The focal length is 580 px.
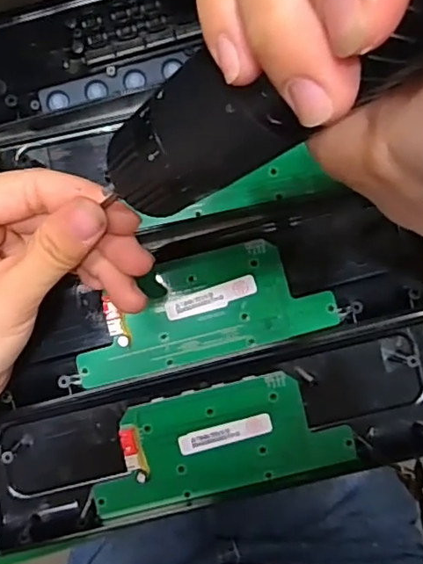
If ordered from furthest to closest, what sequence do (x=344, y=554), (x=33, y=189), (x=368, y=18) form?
1. (x=344, y=554)
2. (x=33, y=189)
3. (x=368, y=18)

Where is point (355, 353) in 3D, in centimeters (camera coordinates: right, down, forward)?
(7.7, 3.9, 31.3)

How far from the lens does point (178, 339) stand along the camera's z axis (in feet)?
0.989

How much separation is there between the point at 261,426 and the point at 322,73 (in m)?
0.219

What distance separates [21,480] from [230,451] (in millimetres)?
113

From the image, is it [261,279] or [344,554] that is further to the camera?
[344,554]

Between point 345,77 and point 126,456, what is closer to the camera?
point 345,77

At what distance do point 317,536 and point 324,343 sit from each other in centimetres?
21.8

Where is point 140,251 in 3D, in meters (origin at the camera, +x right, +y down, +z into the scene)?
(-0.030, -0.012, 0.238)

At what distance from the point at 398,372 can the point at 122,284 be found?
163 mm

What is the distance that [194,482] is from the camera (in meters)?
0.297

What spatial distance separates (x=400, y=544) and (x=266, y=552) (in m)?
0.124

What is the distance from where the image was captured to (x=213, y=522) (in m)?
0.482

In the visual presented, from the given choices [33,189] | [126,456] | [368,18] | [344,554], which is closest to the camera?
[368,18]

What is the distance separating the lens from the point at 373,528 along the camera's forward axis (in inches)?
17.93

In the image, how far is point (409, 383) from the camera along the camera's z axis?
312 millimetres

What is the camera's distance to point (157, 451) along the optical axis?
0.973 feet

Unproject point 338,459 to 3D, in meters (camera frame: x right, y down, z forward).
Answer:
(0.066, 0.093, 0.300)

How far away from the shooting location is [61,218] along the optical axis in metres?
0.219

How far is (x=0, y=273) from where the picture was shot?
0.218 m

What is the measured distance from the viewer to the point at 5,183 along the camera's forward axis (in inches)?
8.57

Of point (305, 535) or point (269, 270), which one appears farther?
point (305, 535)

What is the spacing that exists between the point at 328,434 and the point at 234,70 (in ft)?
0.735
